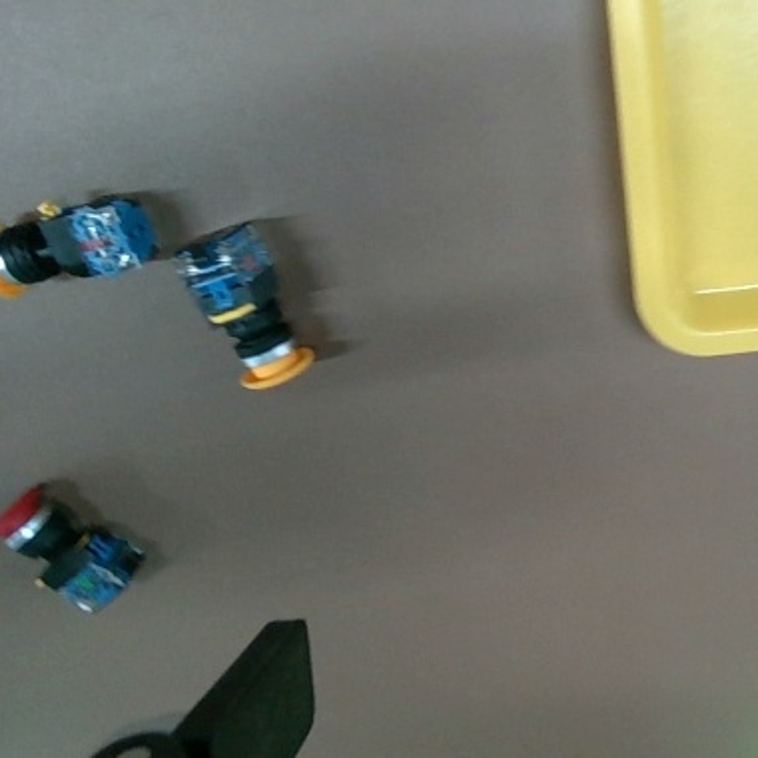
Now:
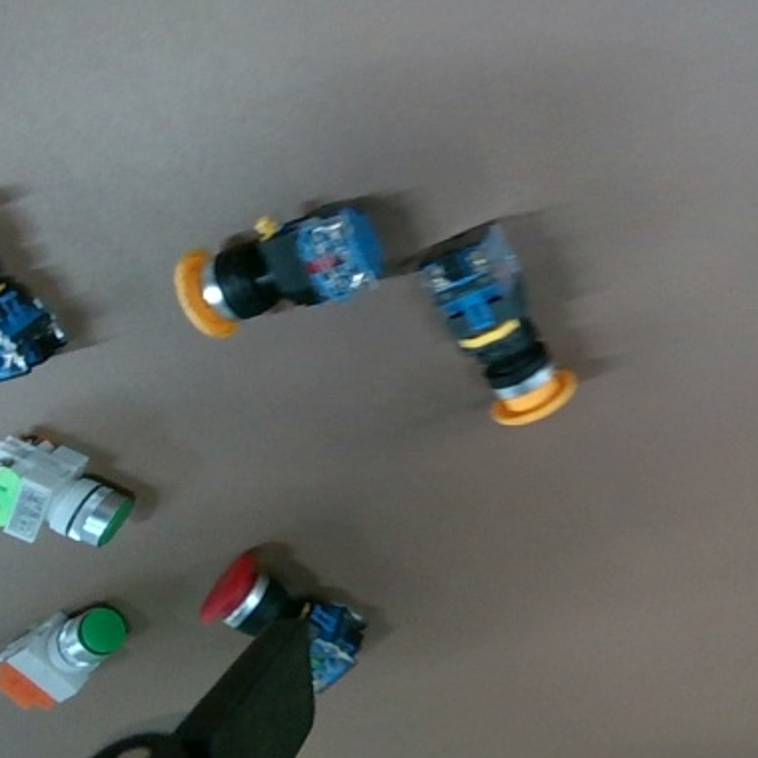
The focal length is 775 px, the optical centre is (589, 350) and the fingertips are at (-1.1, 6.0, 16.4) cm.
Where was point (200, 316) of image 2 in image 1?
out of view
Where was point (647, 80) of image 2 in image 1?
[372, 120]
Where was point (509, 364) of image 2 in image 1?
[254, 338]
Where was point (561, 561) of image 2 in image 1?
[309, 510]
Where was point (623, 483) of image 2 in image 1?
[358, 446]
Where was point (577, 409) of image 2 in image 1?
[314, 380]
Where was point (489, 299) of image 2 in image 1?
[231, 285]
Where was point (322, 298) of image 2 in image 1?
[94, 272]
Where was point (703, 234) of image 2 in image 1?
[421, 246]
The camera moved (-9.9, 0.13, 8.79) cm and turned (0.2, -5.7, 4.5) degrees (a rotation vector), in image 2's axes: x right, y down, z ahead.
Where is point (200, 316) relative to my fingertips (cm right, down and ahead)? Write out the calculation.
In image 1: out of view, so can't triangulate
Depth by eye ~ 31.0 cm
Right of the camera = (x - centre x) * depth / focal length = (200 - 589) * 31.0 / 775 = -15.6 cm
Down from the camera = (y - centre y) * depth / focal length = (316 - 350) * 31.0 / 775 = -1.4 cm
Offset = (right, down, depth) - fingertips = (-15.6, -1.4, 31.0) - (-1.1, 6.0, 16.4) = (-14.5, -7.4, 14.6) cm
Is that point where the fingertips would close? no
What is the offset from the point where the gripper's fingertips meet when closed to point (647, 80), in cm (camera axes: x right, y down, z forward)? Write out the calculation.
In image 1: (372, 120)
Lens distortion: small
Corrected for the turn = (372, 120) rotated by (-0.2, 5.7, -4.5) degrees = (437, 143)
Shift in x = 437 - 647 = -210 px
Pixels from centre = 437 - 589 = -152 px
Depth = (focal length * move right - pixels from centre * move ahead) / shift = (775 * (-9.9) - (-152) * 8.79) / (-210) = (-7672.5 - (-1336.08)) / (-210) = -6336.42 / (-210) = 30.2 cm
Right of the camera = (x - centre x) * depth / focal length = (647 - 589) * 30.2 / 775 = 2.3 cm
Down from the camera = (y - centre y) * depth / focal length = (80 - 350) * 30.2 / 775 = -10.5 cm
Offset = (right, down, depth) - fingertips = (2.3, -10.5, 30.2) - (-1.1, 6.0, 16.4) = (3.4, -16.5, 13.8) cm
Is that point where the fingertips would close? no
